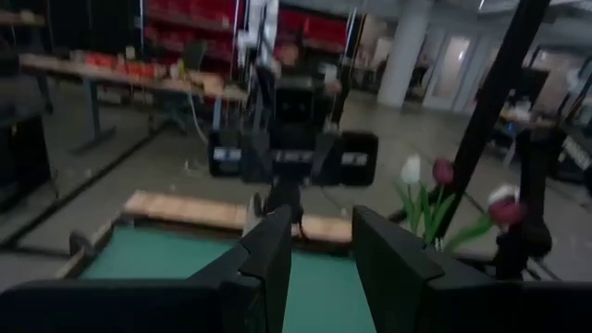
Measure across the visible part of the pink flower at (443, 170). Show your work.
Actual size: about 4.8 cm
Endpoints: (443, 158), (443, 185)
Apparent size = 185 - 158 = 27 px
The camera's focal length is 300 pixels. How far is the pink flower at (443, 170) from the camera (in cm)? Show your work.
Depth = focal length * actual size / apparent size = 300 * 4.8 / 27 = 53.3 cm
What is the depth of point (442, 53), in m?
5.461
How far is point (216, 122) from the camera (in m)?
3.058
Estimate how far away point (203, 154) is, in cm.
327.2
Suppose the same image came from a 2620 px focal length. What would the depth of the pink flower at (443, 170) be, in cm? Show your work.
Depth = focal length * actual size / apparent size = 2620 * 4.8 / 27 = 465.8 cm
